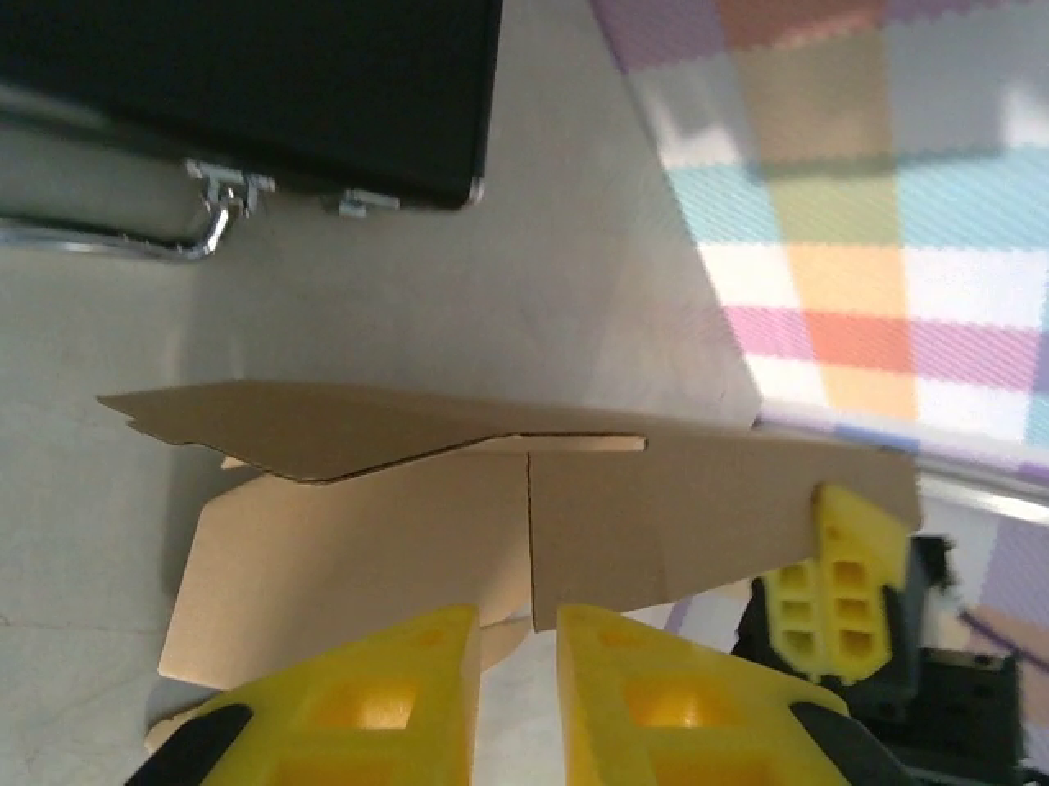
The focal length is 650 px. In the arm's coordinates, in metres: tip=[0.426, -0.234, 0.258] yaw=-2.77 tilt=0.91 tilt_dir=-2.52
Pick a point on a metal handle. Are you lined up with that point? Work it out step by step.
Metal handle: pixel (210, 231)
Where the gripper would land if it went straight down: (25, 395)
Error right in the image ~ 0.067 m
Error up in the image ~ 0.058 m
Image right, in the arm's axes = (cos(yaw), sin(yaw)) = (cos(-2.77), sin(-2.77)) = (-0.932, -0.363)
Image up, in the arm's axes = (-sin(yaw), cos(yaw)) = (0.363, -0.932)
Move = error right * image right + error up * image up = 0.067 * (-0.932, -0.363) + 0.058 * (0.363, -0.932) = (-0.041, -0.078) m
Goal = tip + move = (0.426, -0.234) + (-0.041, -0.078) = (0.385, -0.312) m
Distance to move = sqrt((-0.041)**2 + (-0.078)**2) = 0.088 m
Lined up (within 0.02 m)? 0.088 >= 0.02, so no
